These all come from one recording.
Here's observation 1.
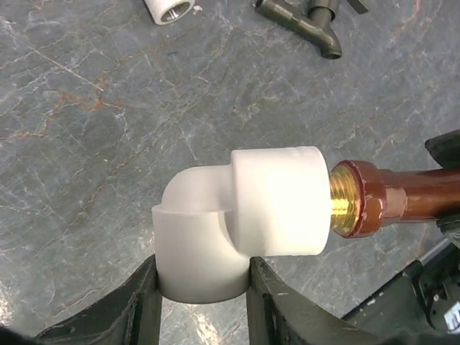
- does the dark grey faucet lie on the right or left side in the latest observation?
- right
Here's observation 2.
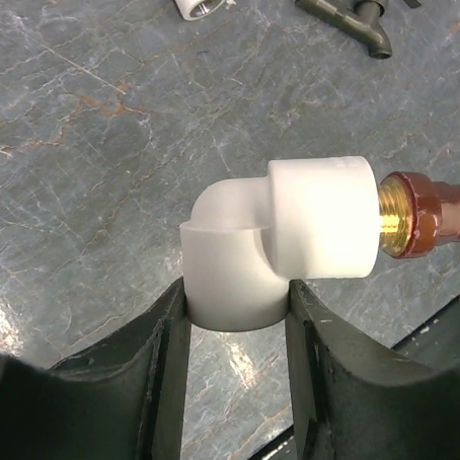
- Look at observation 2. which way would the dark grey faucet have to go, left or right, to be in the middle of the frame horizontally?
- left
